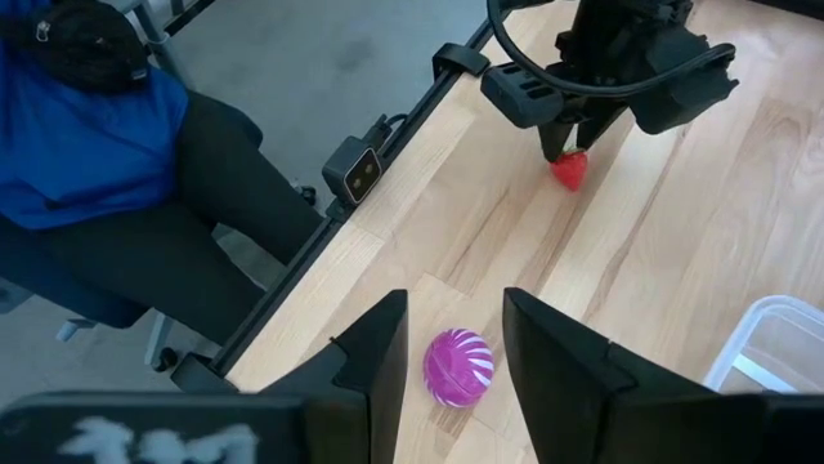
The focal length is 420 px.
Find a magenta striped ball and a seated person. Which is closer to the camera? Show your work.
Magenta striped ball: at (457, 367), depth ≈ 28.8 cm
Seated person: at (103, 155), depth ≈ 64.1 cm
Comparison: 28.8 < 64.1
Closer to the camera: magenta striped ball
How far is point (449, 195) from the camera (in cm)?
39.8
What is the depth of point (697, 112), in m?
0.262
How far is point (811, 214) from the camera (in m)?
0.357
